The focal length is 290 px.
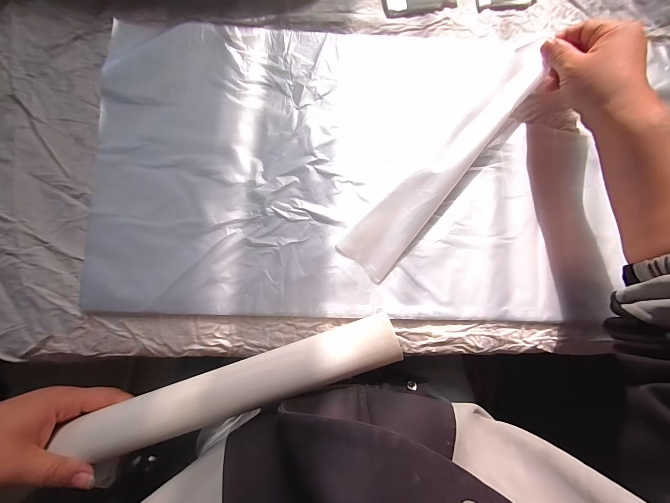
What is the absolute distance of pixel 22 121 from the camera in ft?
0.960

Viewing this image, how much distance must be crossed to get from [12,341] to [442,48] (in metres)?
0.541

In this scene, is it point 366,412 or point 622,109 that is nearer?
point 366,412

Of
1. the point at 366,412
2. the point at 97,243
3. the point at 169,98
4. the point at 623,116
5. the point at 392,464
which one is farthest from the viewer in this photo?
the point at 169,98

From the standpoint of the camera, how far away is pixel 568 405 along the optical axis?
36.5 cm

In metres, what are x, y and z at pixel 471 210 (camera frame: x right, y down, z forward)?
(0.148, -0.044, 0.312)

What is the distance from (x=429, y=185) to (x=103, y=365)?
69.7 centimetres

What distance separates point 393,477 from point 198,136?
1.088 feet

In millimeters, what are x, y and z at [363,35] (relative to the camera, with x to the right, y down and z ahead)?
(32, -246, 328)

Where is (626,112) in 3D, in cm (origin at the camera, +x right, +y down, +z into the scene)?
(23.9, -11.3, 23.5)

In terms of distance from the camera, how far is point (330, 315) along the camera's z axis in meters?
0.288

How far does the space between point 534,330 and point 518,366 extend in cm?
16.1

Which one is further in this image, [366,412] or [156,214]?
[156,214]

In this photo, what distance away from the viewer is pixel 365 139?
315 mm

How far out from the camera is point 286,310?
0.288 m

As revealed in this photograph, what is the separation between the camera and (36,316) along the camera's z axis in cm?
27.6

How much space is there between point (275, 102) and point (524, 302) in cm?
34.0

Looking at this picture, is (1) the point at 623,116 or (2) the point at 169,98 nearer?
(1) the point at 623,116

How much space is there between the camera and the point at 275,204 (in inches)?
11.73

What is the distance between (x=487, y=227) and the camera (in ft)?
1.020

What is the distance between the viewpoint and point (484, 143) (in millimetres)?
296

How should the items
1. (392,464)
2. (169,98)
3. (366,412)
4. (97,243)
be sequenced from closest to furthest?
(392,464) → (366,412) → (97,243) → (169,98)

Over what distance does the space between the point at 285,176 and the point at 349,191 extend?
7.0cm
